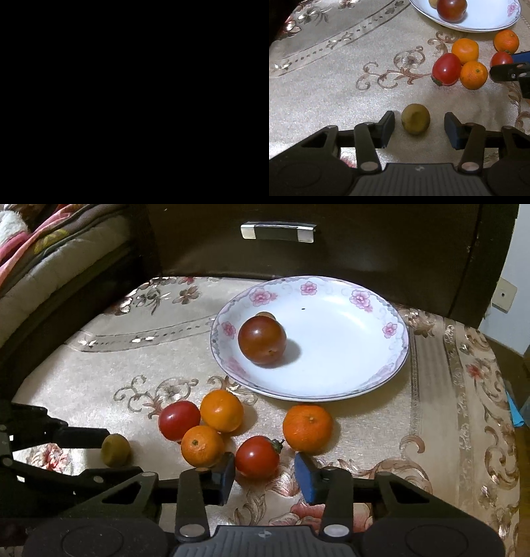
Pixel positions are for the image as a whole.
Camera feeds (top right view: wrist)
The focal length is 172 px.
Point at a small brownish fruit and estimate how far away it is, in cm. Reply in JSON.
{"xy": [434, 0], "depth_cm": 23.8}
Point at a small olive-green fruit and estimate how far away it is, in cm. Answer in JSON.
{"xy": [415, 119], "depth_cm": 14.8}
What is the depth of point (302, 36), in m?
0.228
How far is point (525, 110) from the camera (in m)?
0.169
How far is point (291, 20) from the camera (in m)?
0.251
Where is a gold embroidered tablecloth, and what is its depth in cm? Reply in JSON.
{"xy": [326, 72], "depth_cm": 19.4}
